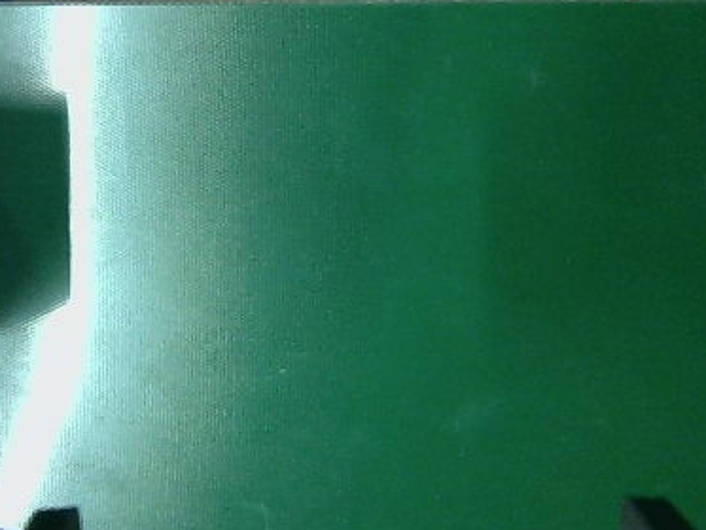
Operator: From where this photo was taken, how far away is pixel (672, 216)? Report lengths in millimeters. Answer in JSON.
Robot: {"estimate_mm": 202}
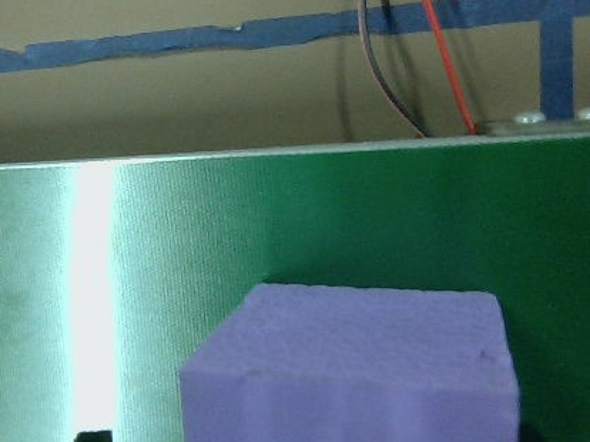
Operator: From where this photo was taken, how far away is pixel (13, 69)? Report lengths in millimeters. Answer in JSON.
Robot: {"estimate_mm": 258}
